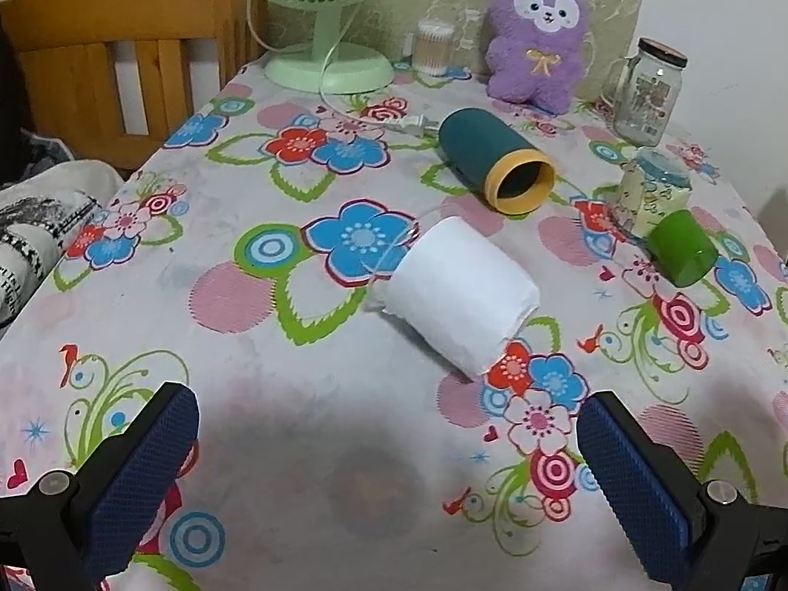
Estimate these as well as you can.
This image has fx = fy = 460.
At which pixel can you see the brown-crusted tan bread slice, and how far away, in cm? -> Not in this picture
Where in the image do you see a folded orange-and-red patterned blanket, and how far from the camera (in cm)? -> Not in frame
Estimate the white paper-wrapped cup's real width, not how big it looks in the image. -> About 7.0 cm
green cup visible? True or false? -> True
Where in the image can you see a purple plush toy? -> (538, 36)
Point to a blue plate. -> No blue plate in this image
